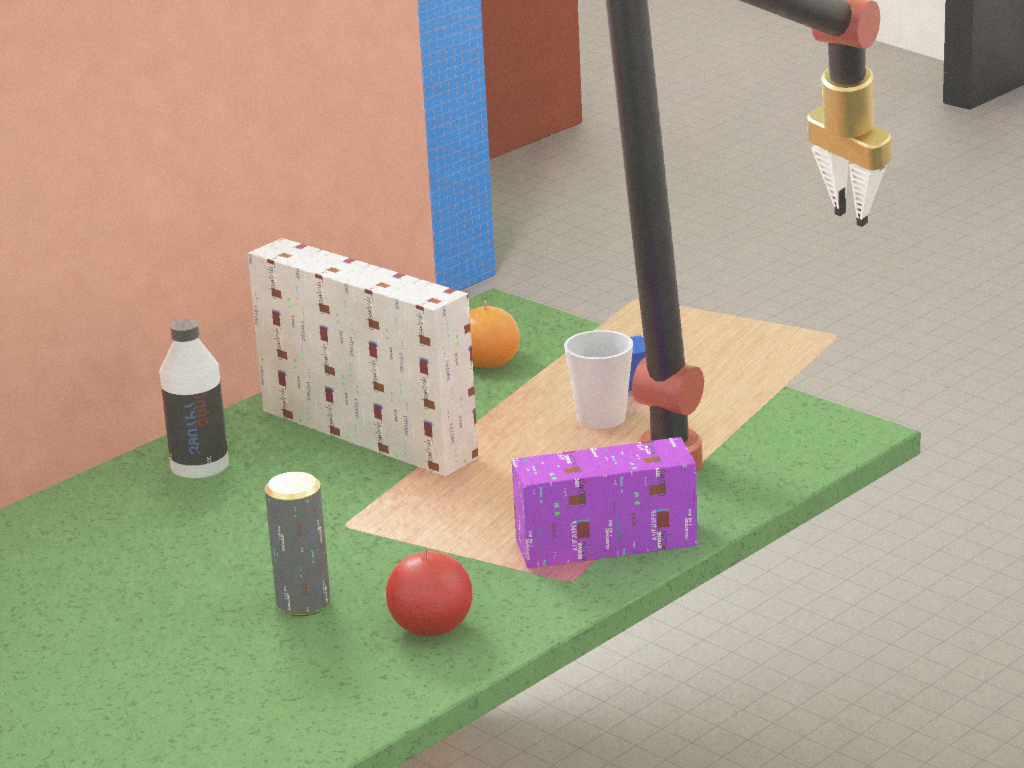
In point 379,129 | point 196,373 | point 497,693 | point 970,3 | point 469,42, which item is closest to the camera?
point 497,693

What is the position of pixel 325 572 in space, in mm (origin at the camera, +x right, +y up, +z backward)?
(-180, -182, -2472)

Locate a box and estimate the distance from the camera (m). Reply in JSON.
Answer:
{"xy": [365, 354], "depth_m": 2.743}

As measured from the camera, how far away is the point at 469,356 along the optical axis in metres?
2.71

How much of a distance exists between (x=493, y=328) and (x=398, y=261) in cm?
32.6

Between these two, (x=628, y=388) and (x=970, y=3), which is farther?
(x=970, y=3)

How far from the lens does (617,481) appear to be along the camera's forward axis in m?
2.52

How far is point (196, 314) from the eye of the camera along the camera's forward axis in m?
3.00

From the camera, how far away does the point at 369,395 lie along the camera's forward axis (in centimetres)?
276.3

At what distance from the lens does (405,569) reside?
2.41 meters

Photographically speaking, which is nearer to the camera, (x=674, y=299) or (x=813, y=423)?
(x=674, y=299)

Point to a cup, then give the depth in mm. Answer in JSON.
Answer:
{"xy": [599, 376], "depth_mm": 2778}

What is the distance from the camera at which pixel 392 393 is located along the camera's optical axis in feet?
8.98

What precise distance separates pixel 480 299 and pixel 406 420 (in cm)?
45.0

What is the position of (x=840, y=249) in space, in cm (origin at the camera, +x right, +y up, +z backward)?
(64.4, 26.4, -502.7)

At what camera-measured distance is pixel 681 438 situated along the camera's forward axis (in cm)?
257.8

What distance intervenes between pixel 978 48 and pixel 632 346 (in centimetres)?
310.2

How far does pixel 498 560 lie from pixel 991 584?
1466 mm

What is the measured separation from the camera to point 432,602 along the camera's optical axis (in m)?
2.39
